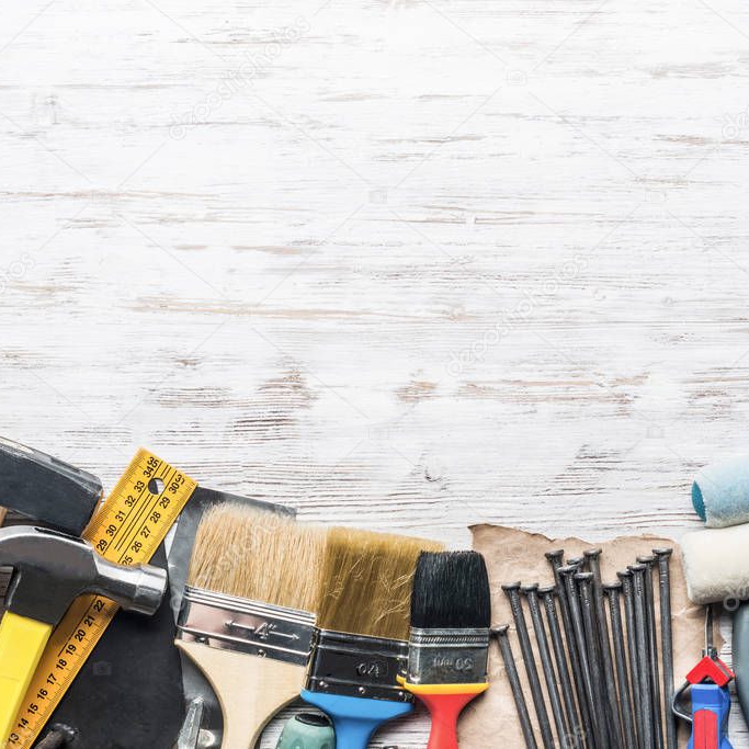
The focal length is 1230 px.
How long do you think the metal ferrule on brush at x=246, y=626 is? Around 8 centimeters.
